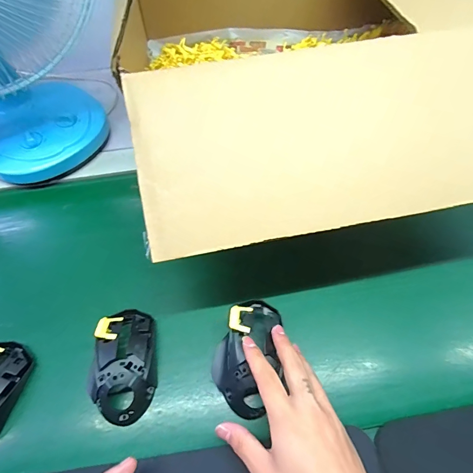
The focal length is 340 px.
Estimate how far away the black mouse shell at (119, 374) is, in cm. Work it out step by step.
Opposite edges: (124, 309), (124, 426)
Real size ≈ 12.8 cm
Size in pixels = 426 - 309 = 117 px
Depth = focal length · real size / size in pixels = 340 · 12.8 / 117 = 37.2 cm
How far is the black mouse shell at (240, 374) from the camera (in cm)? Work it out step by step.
Opposite edges: (244, 302), (252, 419)
Real size ≈ 12.5 cm
Size in pixels = √((252 - 244)² + (419 - 302)²) = 117 px
Depth = focal length · real size / size in pixels = 340 · 12.5 / 117 = 36.3 cm
